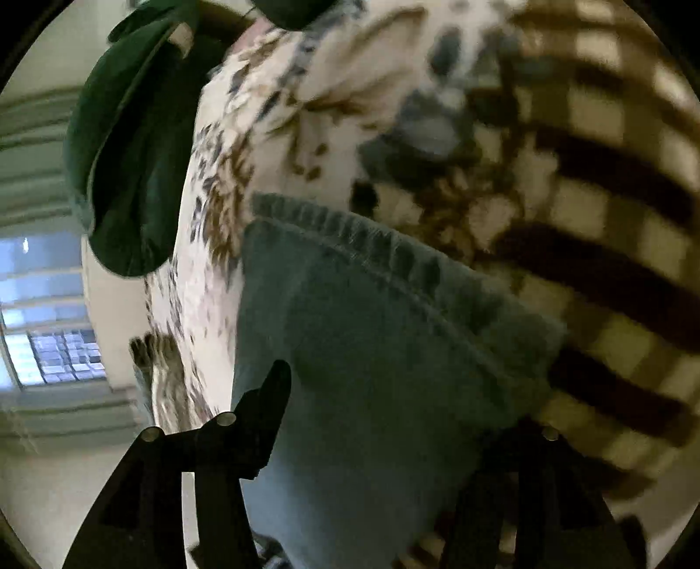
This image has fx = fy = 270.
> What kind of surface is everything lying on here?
It looks like a bed or similar soft surface covered in fabric with floral and checked patterns.
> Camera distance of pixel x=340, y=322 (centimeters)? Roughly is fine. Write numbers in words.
ten centimetres
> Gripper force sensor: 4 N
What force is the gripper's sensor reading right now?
4 N
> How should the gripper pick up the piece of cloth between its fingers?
Pinch it gently by its thick stitched edge and lift slowly so it doesn't snag the patterned cover underneath.
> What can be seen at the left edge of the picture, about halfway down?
A window with curtains
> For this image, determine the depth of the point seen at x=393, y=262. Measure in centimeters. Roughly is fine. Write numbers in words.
nine centimetres
